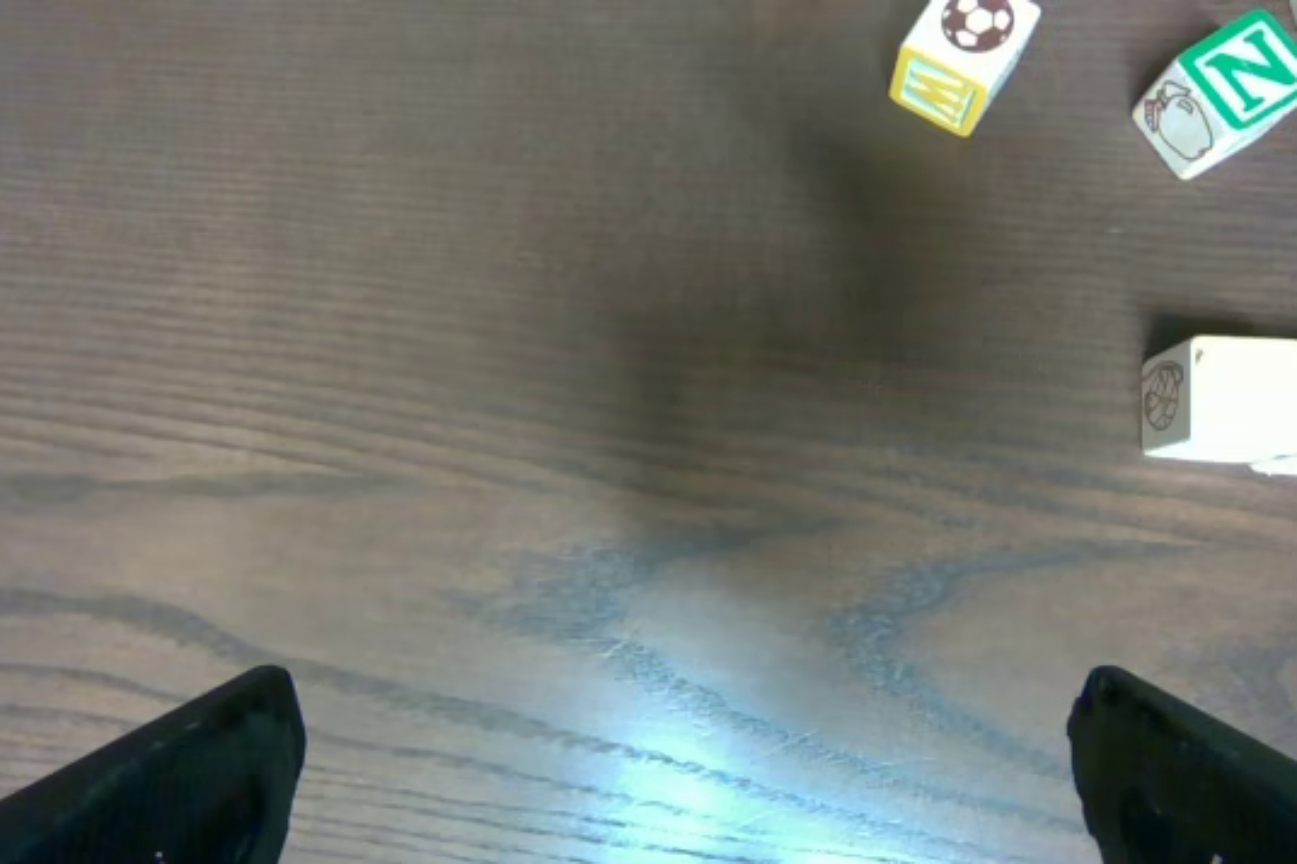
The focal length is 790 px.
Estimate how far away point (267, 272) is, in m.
0.280
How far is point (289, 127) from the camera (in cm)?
28.8
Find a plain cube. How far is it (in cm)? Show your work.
Position in the image: (1230, 400)
Endpoints: (1228, 337), (1228, 461)
Apparent size = 461 - 337 = 124 px
Real size ~ 3.3 cm
Depth = focal length * real size / apparent size = 790 * 3.3 / 124 = 21.0 cm
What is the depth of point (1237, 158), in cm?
24.6
